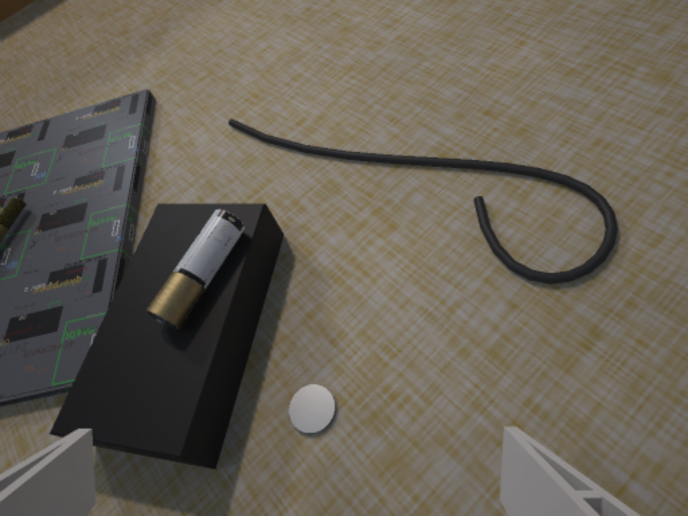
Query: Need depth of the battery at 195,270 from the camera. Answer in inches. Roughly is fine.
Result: Approx. 7in.
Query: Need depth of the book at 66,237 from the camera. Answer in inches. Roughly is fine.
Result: Approx. 10in.
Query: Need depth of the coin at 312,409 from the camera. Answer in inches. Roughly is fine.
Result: Approx. 7in.
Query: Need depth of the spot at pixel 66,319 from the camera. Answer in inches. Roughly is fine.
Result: Approx. 9in.
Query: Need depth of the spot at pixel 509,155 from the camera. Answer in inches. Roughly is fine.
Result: Approx. 9in.
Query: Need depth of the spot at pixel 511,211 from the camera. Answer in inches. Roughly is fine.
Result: Approx. 8in.
